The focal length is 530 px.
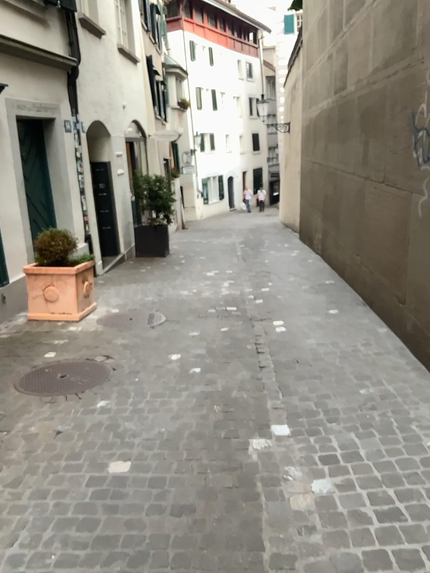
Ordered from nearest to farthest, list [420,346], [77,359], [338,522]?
[338,522]
[420,346]
[77,359]

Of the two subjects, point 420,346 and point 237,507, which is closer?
point 237,507

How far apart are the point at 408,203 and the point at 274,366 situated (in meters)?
1.59

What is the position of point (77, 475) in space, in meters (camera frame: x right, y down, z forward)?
(-0.68, 0.93, 2.60)

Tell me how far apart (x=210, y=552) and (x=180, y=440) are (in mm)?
888

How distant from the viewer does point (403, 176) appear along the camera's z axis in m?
4.21

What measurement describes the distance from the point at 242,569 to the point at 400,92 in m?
3.70

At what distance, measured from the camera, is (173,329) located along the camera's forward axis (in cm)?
496

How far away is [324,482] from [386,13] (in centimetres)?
399

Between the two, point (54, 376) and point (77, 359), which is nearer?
point (54, 376)

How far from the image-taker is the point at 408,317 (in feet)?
13.0

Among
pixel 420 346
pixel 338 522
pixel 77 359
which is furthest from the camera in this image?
pixel 77 359

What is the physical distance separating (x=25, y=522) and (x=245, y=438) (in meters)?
1.19

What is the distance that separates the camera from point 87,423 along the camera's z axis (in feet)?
10.4

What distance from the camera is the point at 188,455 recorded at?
9.07ft

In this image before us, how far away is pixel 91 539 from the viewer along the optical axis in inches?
84.6

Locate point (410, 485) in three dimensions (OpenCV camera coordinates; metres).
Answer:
(0.89, 0.91, 2.42)

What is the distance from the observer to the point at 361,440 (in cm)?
282

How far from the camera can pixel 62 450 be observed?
112 inches

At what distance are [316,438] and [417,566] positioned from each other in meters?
0.98

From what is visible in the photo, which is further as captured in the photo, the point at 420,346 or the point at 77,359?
the point at 77,359

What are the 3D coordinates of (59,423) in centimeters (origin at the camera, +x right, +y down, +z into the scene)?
(-93, 82, 317)

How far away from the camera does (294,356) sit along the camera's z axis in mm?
4145
